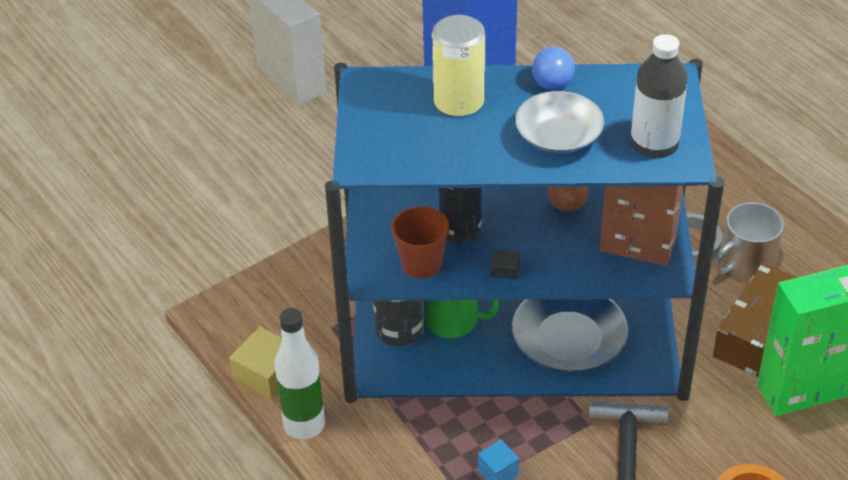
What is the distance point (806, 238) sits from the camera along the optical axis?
8.095 ft

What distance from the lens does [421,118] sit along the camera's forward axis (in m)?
2.039

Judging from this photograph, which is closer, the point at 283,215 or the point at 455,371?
the point at 455,371

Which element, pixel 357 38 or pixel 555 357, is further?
pixel 357 38

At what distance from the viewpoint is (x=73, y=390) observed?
11.481 ft

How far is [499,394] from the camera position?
2253 millimetres

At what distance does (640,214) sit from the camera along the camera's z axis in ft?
6.830

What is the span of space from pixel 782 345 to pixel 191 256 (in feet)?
6.433

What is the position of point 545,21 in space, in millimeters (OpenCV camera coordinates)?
(344, -619, 4396)

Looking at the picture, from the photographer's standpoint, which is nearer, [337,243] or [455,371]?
[337,243]

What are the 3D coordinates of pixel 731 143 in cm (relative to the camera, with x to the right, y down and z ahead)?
(52.1, -16.3, 262.6)

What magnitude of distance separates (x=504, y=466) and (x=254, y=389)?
40.2cm

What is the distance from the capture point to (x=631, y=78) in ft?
6.846

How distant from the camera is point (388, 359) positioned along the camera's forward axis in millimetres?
2304

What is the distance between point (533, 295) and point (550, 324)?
0.810 feet

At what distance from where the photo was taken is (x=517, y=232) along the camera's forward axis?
2.186m

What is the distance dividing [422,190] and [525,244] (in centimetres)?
18.2
